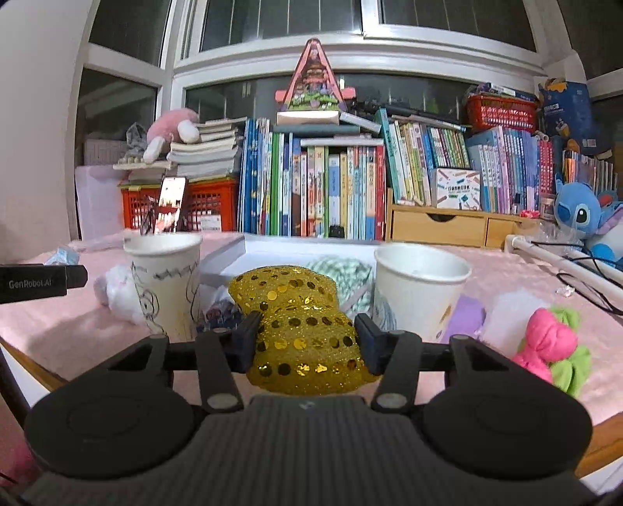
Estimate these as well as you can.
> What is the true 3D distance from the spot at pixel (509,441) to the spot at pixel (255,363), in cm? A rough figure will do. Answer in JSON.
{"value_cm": 10}
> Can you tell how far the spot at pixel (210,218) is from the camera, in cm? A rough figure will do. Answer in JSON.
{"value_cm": 70}
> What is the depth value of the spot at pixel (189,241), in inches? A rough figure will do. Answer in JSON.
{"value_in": 10}
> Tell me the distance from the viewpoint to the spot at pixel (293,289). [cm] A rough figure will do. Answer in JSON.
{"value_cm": 16}
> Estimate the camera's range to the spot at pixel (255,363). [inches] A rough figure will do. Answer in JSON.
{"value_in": 4}
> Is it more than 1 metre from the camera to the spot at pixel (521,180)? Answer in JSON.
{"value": false}
